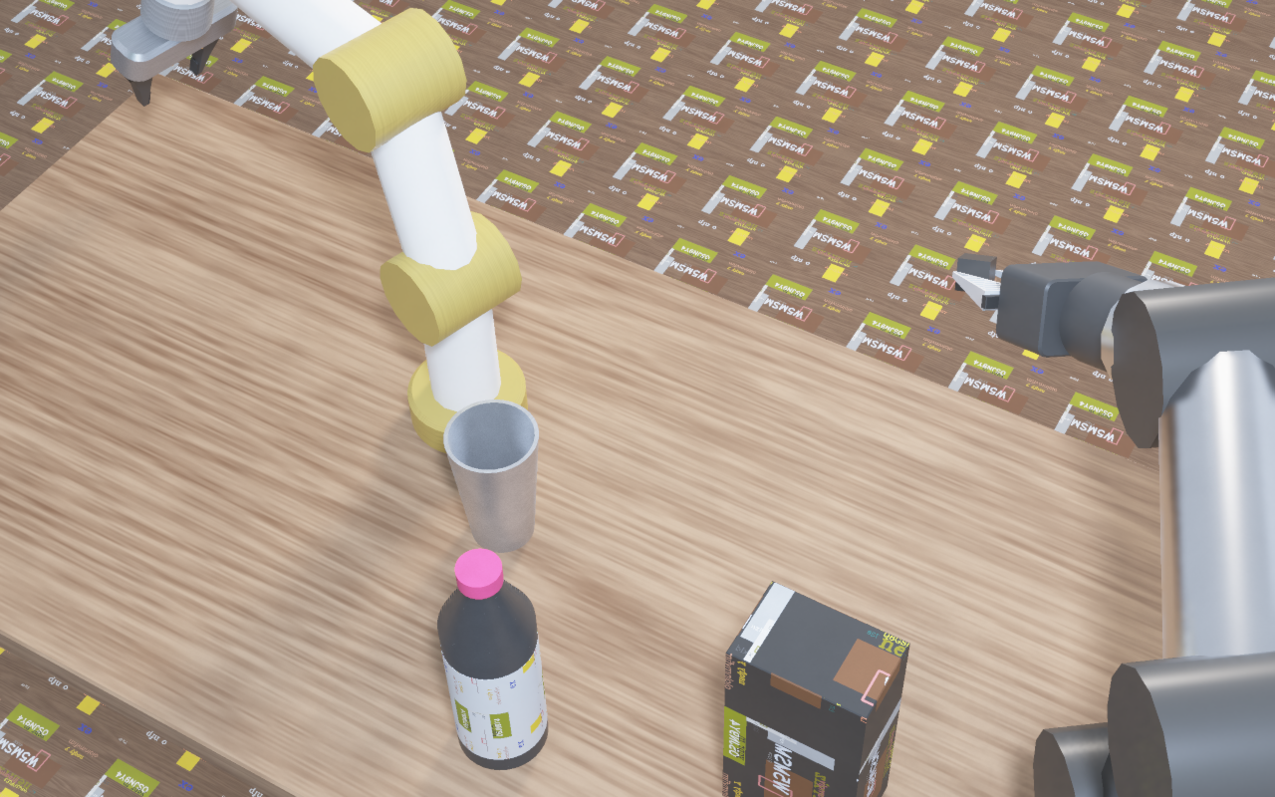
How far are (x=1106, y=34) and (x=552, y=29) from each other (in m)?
0.98

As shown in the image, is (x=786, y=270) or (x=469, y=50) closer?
(x=786, y=270)

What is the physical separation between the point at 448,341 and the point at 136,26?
0.42 m

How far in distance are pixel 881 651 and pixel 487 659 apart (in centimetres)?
25.3

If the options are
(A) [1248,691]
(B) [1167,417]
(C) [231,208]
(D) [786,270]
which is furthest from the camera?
(D) [786,270]

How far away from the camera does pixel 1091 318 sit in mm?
1226

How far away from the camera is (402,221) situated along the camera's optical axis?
1.34m

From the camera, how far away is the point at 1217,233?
2961mm

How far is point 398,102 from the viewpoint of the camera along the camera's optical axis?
1262 millimetres

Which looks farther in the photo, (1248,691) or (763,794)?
(763,794)

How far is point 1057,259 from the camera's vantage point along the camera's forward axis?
2.93m

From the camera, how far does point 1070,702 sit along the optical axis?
4.363 ft

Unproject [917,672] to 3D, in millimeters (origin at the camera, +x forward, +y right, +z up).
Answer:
(1349, 203, -199)

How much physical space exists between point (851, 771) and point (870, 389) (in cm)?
43.4

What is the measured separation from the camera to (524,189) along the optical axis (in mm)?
3065

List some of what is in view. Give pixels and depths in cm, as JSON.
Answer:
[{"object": "box", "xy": [810, 701], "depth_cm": 113.7}, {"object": "bottle", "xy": [493, 664], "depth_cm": 120.2}]

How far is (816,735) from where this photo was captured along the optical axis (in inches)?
45.76

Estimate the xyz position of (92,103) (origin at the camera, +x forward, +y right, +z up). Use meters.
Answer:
(3.233, -0.948, 0.514)
